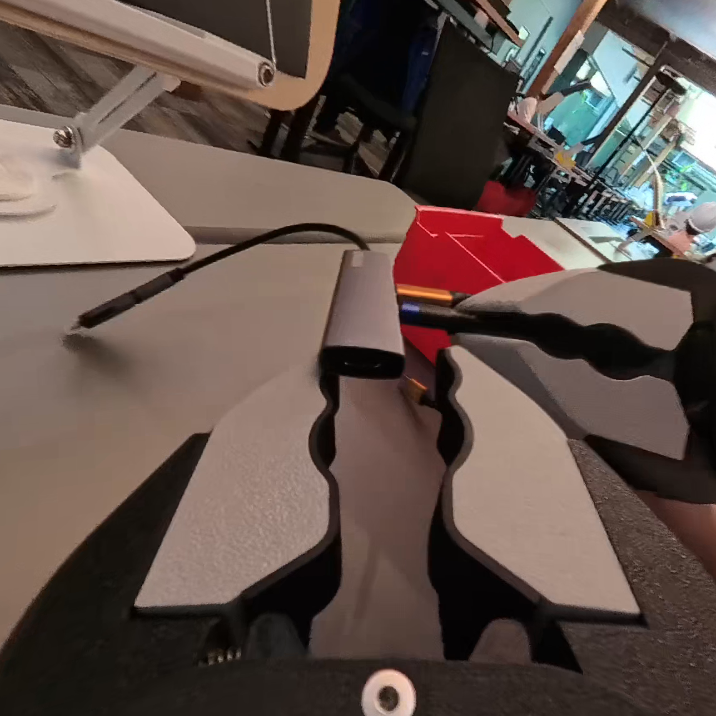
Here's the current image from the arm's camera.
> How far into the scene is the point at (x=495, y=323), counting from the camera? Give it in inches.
About 5.9 inches from the camera.
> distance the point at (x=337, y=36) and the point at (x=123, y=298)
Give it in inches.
approx 99.7 inches
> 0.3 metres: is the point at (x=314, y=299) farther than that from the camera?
yes
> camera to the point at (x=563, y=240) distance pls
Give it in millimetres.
About 1540 millimetres from the camera.
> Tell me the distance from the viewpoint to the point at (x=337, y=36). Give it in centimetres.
About 228.5 centimetres from the camera.
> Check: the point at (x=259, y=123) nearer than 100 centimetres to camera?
no
